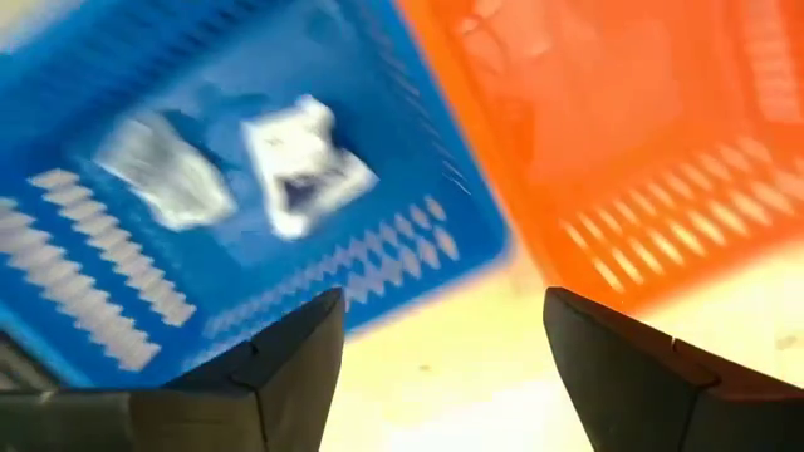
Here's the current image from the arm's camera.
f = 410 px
Would a 1 cm slot accommodate the small white packet at x=173, y=180 widthwise? Nope.
Estimate the camera's range to the orange bin at x=626, y=99. (in centimetres) Digits only. 15.2
